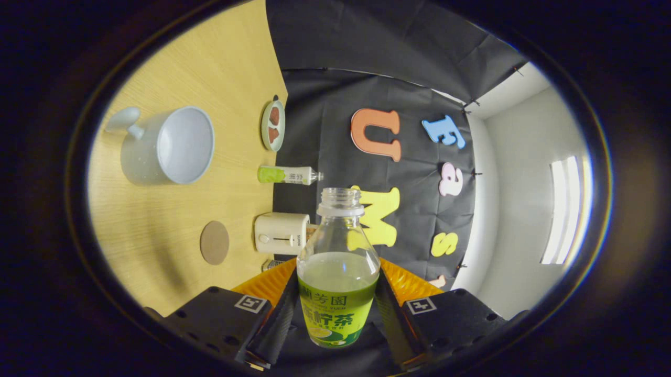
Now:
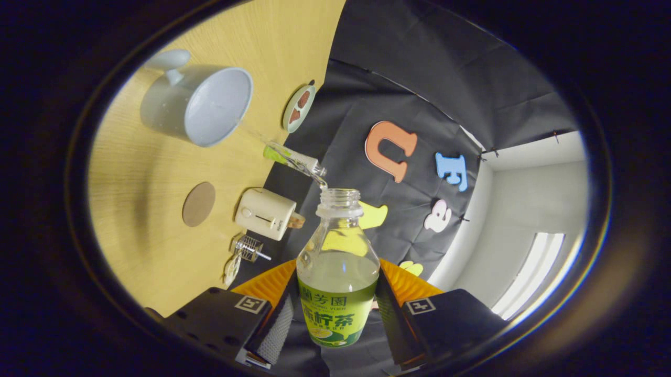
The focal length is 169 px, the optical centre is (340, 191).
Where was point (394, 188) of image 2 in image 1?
[396, 168]
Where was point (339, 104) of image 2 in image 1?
[312, 109]
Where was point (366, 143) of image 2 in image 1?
[352, 136]
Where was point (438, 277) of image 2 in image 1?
[478, 238]
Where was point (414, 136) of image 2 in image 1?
[394, 113]
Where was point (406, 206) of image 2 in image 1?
[415, 181]
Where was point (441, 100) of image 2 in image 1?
[401, 72]
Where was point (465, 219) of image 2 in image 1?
[477, 173]
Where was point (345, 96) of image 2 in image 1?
[312, 99]
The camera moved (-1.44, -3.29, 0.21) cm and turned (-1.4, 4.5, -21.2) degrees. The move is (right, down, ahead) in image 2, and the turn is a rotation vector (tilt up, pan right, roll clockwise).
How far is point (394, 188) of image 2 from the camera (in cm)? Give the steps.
In image 1: (396, 168)
Lens distortion: small
With the camera's turn undone = (396, 168) rotated by (1.4, -4.5, 21.2) degrees = (387, 183)
Shift in x = 387 - 394 = -7 px, too small to triangulate
Depth by eye: about 83.2 cm
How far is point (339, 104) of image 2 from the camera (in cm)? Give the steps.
In image 1: (312, 109)
Lens distortion: too large to triangulate
Depth by eye: about 69.0 cm
